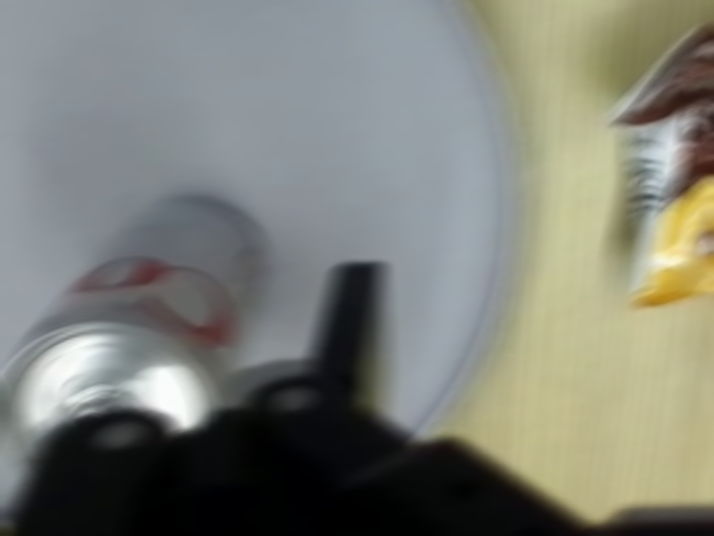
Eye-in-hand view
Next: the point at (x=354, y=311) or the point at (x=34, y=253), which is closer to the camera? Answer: The point at (x=354, y=311).
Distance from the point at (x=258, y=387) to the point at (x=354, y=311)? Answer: 2.3 centimeters.
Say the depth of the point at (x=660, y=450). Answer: 38.5 centimeters.
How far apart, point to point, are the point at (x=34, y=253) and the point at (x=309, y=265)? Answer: 9.7 centimeters.
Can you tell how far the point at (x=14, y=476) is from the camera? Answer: 39.2 centimeters.
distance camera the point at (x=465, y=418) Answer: 38.4 centimeters.
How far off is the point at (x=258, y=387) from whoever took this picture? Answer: 12.2 centimeters.
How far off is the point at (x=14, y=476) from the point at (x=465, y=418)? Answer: 17.1 centimeters.
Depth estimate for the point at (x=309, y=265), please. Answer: 36.2 centimeters.
